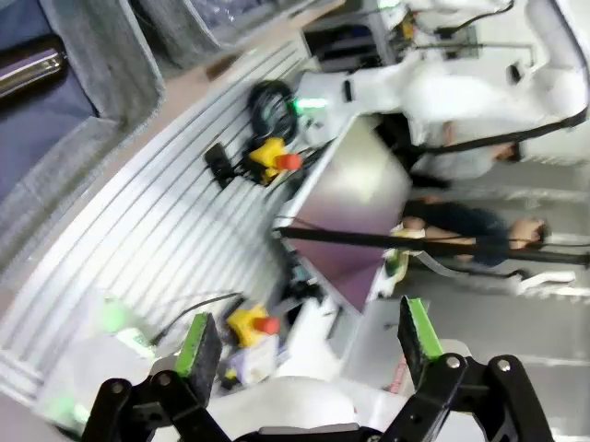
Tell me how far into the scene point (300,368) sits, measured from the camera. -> 30.9 in
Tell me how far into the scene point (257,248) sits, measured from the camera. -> 30.5 in
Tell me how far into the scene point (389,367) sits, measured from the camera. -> 35.6 in
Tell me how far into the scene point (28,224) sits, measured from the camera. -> 9.1 in
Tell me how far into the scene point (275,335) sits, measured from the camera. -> 28.1 in
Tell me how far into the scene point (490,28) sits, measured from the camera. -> 87.3 in
